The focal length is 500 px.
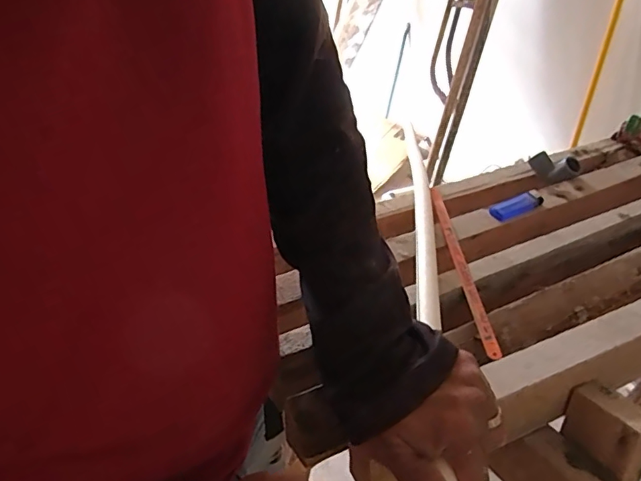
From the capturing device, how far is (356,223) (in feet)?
1.186

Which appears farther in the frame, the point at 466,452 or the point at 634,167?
the point at 634,167

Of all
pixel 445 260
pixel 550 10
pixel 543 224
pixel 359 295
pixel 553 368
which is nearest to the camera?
pixel 359 295

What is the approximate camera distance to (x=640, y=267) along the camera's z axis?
57.9cm

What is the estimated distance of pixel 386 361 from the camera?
340mm

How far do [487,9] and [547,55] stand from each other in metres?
0.307

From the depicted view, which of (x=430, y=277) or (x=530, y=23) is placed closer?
(x=430, y=277)

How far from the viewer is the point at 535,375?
1.327ft

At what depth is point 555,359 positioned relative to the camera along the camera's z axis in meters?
0.422

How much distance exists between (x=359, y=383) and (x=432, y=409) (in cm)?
5.5

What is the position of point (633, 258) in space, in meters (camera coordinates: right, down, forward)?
(0.363, 0.021, 0.581)

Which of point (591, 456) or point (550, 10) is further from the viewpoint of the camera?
point (550, 10)

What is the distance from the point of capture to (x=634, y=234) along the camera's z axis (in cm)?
61.2

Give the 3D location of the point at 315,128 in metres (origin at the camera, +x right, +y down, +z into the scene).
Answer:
(-0.003, -0.077, 0.345)

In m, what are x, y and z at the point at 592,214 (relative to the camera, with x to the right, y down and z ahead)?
(0.350, -0.034, 0.644)

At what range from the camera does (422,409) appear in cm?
31.8

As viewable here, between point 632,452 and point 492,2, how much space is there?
203.8 centimetres

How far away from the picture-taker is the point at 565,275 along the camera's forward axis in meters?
0.555

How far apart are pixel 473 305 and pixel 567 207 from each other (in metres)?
0.272

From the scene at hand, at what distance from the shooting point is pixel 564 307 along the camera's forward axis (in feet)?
1.722

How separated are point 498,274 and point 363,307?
0.242 metres

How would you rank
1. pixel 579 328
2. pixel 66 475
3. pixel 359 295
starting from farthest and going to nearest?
1. pixel 579 328
2. pixel 359 295
3. pixel 66 475

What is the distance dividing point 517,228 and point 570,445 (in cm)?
27.4
